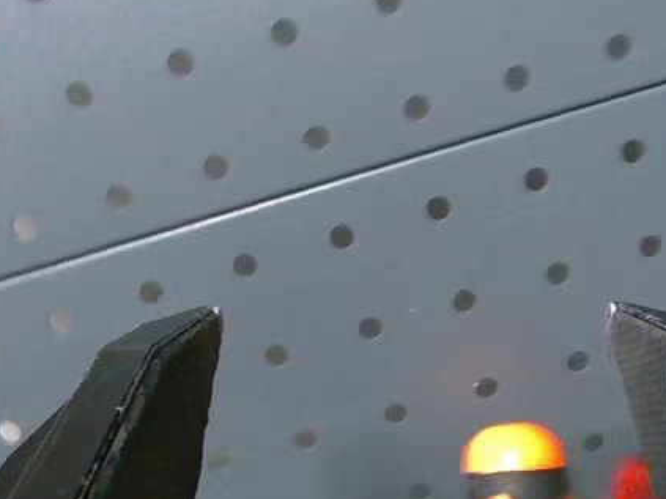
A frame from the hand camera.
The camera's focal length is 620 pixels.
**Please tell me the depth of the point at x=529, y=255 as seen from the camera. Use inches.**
Roughly 6 inches.

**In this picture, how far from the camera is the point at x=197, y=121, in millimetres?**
Its depth is about 149 millimetres.

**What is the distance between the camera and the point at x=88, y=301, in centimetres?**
Maybe 15 centimetres.

